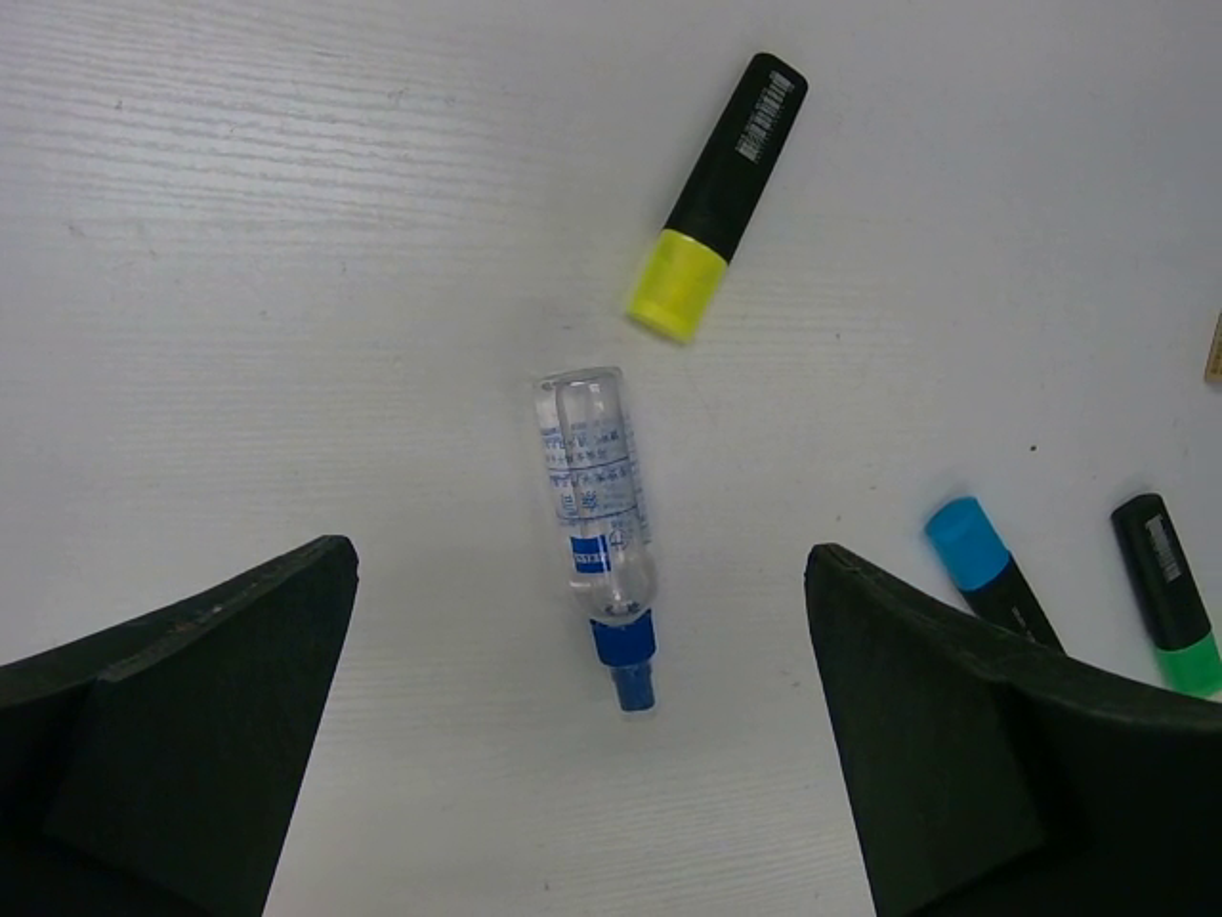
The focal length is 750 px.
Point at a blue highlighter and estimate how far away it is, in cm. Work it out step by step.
Location: (982, 568)
Edge pixels: (965, 599), (1018, 569)
Size in the image = √((1018 - 965)² + (599 - 569)²) = 61 px
Actual size ≈ 2.5 cm
Distance from the camera = focal length × actual size / size in the image = 750 × 2.5 / 61 = 30.7 cm
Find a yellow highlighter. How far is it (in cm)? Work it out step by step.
Location: (722, 190)
Edge pixels: (655, 329), (785, 63)
Size in the image = √((785 - 655)² + (329 - 63)²) = 296 px
Actual size ≈ 10.5 cm
Distance from the camera = focal length × actual size / size in the image = 750 × 10.5 / 296 = 26.6 cm
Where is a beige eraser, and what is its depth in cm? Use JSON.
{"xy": [1215, 352], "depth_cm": 33.8}
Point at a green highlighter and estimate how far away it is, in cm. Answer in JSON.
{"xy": [1159, 574], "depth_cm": 33.6}
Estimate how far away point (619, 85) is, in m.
0.261
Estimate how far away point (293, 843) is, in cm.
27.4
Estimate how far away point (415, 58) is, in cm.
24.5
